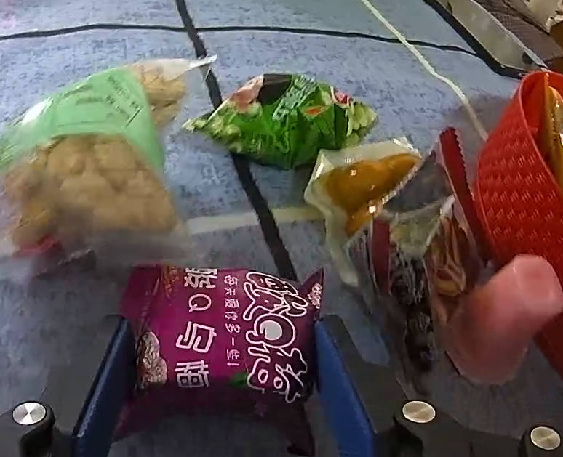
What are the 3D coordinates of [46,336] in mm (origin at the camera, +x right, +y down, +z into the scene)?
(-75, 36, 128)

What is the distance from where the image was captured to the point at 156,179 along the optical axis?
13.3 centimetres

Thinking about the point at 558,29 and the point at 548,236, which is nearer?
the point at 548,236

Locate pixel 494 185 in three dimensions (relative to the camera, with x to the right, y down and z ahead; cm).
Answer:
(10.6, -2.0, 20.3)

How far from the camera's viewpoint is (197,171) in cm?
18.8

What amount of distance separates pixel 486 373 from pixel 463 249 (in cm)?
5.4

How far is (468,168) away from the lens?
239mm

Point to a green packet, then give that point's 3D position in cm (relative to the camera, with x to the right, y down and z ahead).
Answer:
(284,118), at (0.2, -4.6, 18.4)

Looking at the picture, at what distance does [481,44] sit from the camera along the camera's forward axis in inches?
14.01

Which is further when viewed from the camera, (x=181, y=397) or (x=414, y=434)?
(x=181, y=397)

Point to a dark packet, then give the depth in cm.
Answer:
[417,263], 13.4 cm

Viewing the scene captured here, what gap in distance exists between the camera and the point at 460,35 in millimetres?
377

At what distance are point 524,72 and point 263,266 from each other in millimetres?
336

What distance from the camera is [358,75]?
267 millimetres

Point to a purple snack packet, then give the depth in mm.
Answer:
[221,344], 110 mm

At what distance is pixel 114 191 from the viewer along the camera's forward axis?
124 millimetres

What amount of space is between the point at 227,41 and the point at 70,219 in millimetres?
181

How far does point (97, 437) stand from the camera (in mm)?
75

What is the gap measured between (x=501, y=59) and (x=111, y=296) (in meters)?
0.373

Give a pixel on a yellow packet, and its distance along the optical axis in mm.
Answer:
(366,176), 187 mm

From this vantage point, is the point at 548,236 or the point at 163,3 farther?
the point at 163,3
